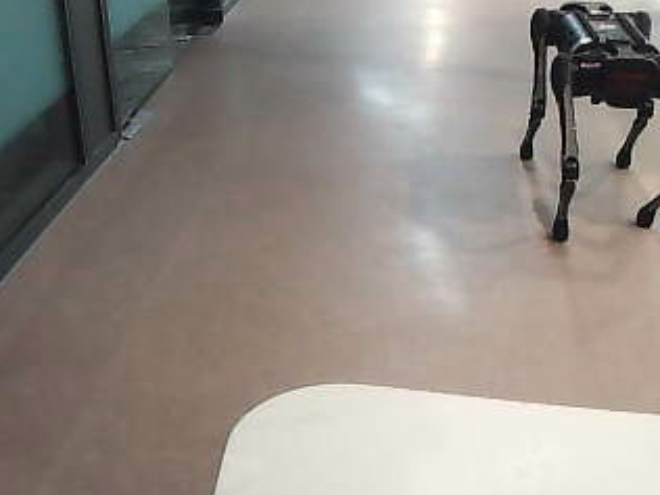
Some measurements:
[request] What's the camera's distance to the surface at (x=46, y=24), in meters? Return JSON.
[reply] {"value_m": 2.12}
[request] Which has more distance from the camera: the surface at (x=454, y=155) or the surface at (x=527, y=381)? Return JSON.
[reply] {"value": "surface at (x=454, y=155)"}
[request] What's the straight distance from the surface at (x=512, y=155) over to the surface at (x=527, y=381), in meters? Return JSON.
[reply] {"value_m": 1.07}
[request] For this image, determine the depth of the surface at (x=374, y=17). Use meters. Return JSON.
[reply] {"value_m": 3.90}
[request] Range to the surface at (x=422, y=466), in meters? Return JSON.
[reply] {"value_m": 0.37}
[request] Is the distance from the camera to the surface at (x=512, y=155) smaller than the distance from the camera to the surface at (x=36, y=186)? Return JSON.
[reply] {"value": false}
